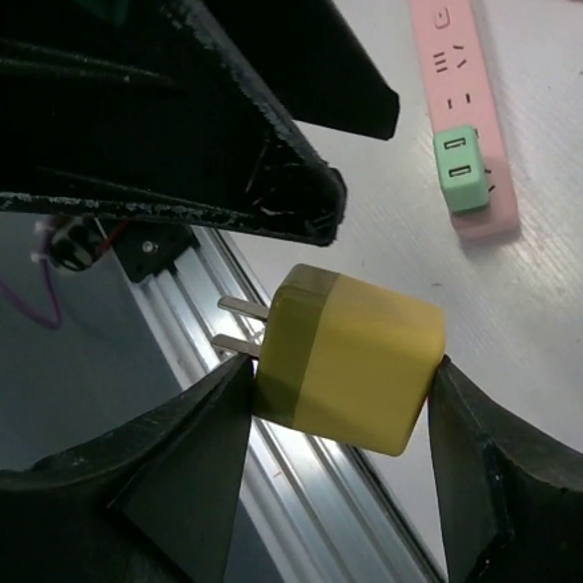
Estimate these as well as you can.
[request] How long is the green plug @ [463, 184] in reality? A rough figure will do.
[reply] Roughly 50 millimeters at its longest.
[request] width of the green plug @ [463, 184]? A rough figure will do.
[reply] Looks like 26 millimeters.
[request] What's the distance to the yellow plug @ [352, 348] from the camera position? A rough figure will do.
[reply] The camera is 131 millimeters from the yellow plug @ [352, 348].
[request] Is the green plug @ [463, 184] nearer the camera than the pink power strip @ [455, 77], or is it the reverse?
[reply] the green plug
